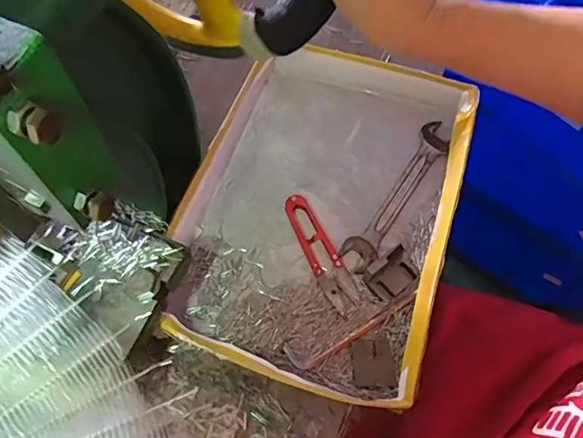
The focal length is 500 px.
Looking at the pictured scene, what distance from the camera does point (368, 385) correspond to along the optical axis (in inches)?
14.89

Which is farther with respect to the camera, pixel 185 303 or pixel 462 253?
pixel 462 253

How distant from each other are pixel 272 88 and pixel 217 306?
240 mm

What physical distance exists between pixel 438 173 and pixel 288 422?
0.851ft

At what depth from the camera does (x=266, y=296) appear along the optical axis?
41.5 centimetres

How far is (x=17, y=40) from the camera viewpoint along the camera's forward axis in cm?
18.9

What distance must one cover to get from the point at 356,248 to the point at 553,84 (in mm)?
198

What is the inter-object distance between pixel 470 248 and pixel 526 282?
13.2 cm

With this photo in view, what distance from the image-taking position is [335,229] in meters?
0.447

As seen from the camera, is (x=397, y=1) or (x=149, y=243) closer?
(x=397, y=1)

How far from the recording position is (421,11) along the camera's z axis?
0.932 feet

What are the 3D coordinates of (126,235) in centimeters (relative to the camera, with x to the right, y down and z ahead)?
(-12.1, 1.2, 36.5)

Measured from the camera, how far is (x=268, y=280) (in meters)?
0.422

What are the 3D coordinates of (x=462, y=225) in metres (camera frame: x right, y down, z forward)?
(0.351, 0.013, 1.026)

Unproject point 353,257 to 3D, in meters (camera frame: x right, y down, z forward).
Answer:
(0.054, 0.033, 0.435)

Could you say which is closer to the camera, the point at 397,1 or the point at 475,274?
the point at 397,1

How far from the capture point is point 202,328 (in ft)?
1.321

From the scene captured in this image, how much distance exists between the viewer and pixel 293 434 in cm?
37.3

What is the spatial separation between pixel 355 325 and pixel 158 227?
6.83 inches

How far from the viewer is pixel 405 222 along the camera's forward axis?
0.451 m

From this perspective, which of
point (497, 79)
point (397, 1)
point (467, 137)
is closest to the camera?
point (397, 1)

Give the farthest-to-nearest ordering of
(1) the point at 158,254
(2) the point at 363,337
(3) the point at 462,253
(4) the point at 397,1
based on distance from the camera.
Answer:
(3) the point at 462,253 > (2) the point at 363,337 > (1) the point at 158,254 > (4) the point at 397,1

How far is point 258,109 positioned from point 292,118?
0.038m
